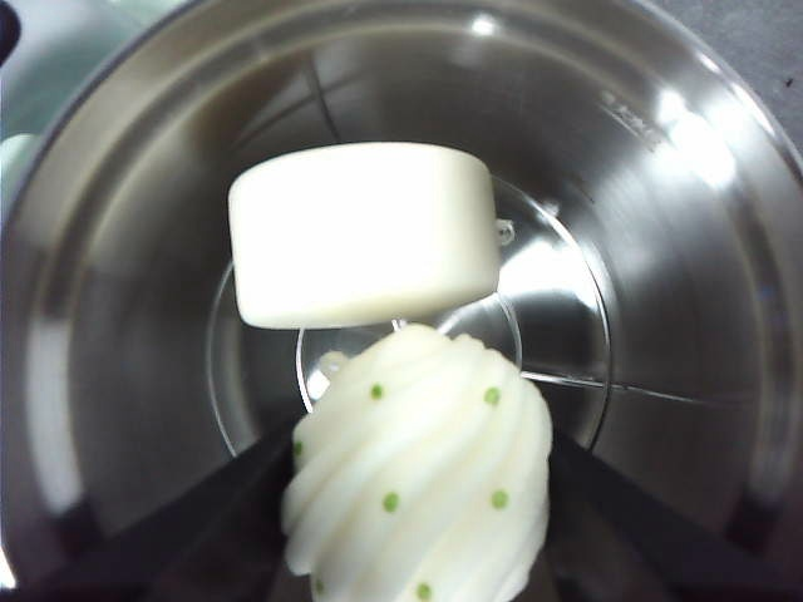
Q1. If the photo were flipped upside down, which of the ridged bun at column 420, row 482 or the smooth bun at column 365, row 231 would end up nearer the bottom edge?
A1. The smooth bun.

Q2. Taking image rows numbered from the bottom, is the row of the smooth bun at column 365, row 231 minus the row of the ridged bun at column 420, row 482 negative or positive?
A2. Positive.

